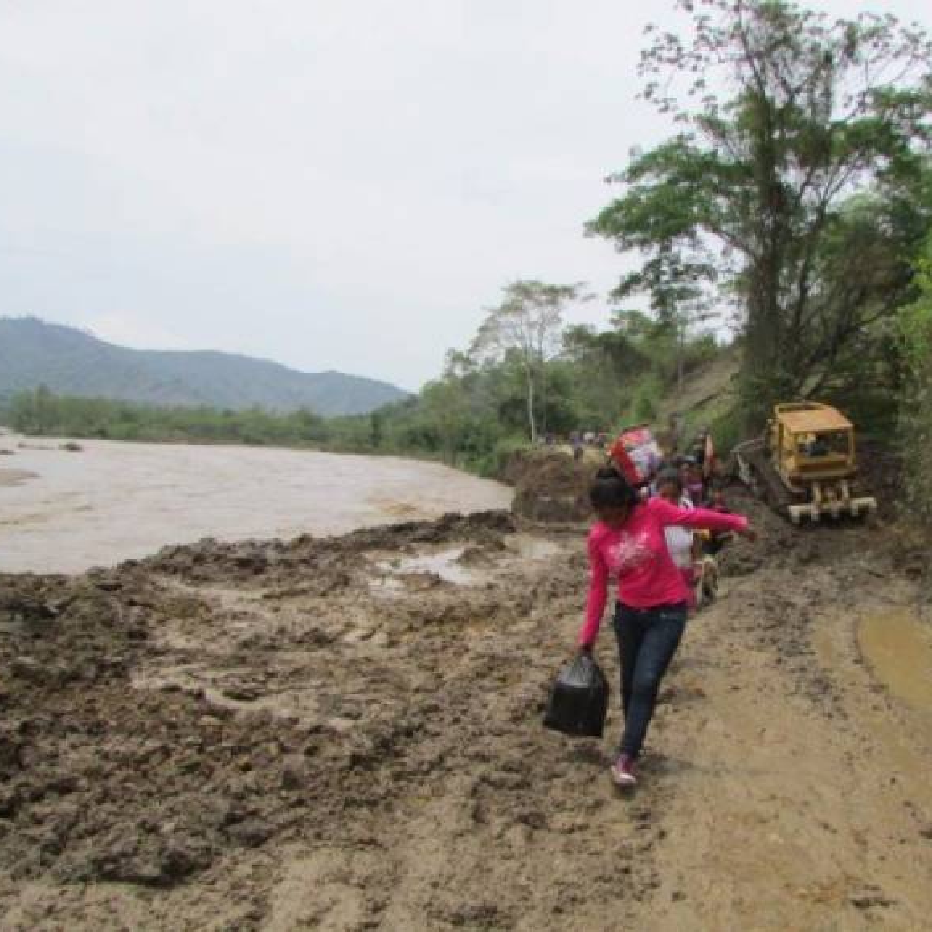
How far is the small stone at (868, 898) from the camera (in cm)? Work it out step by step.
Opposite edges: (850, 904), (894, 900)
True size ≈ 19.6 cm
Size in the image = √((894 - 850)² + (904 - 900)²) = 44 px
Focal length ≈ 800 px
Depth = focal length × true size / size in the image = 800 × 19.6 / 44 = 356.4 cm
